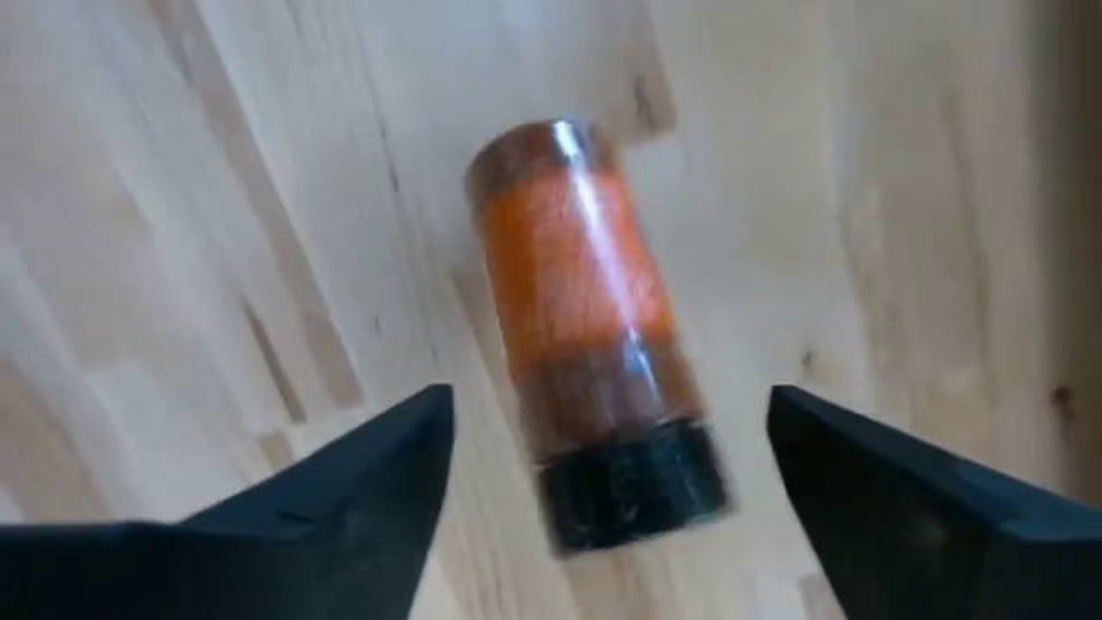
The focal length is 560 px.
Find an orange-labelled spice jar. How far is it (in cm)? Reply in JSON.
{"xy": [541, 204], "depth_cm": 13.7}
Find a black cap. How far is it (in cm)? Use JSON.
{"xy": [648, 505], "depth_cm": 11.3}
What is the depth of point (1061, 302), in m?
0.201
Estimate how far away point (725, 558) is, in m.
0.218
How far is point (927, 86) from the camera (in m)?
0.183
